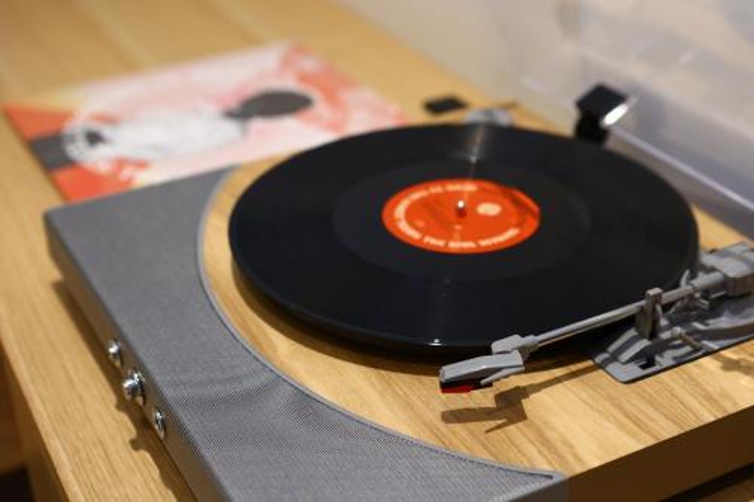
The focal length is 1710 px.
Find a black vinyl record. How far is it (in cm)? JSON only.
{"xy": [460, 234], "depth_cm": 109.4}
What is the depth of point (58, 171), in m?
1.338
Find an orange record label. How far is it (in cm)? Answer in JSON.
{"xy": [460, 216], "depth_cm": 111.3}
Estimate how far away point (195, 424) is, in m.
0.976
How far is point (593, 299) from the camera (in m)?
1.023
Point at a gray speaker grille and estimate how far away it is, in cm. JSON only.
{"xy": [232, 380], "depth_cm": 101.2}
